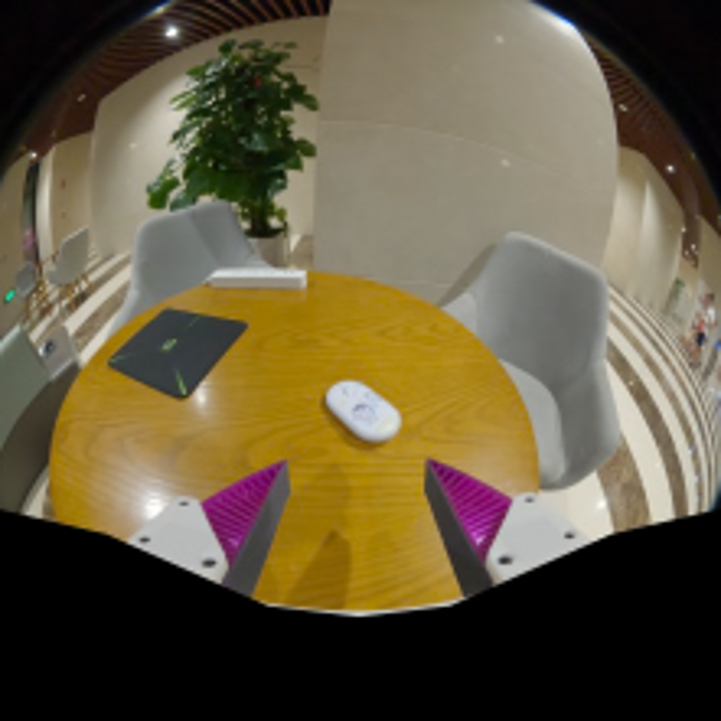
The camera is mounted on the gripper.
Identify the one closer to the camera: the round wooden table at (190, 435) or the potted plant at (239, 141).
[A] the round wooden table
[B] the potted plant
[A]

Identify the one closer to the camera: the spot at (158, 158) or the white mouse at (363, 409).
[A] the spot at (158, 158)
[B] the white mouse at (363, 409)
[B]

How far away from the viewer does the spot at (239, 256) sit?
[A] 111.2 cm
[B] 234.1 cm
[A]

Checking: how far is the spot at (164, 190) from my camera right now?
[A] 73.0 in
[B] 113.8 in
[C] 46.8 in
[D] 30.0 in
[C]

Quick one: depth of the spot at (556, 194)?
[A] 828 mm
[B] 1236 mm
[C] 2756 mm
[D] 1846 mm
[A]

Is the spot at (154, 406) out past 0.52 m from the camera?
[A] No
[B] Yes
[A]

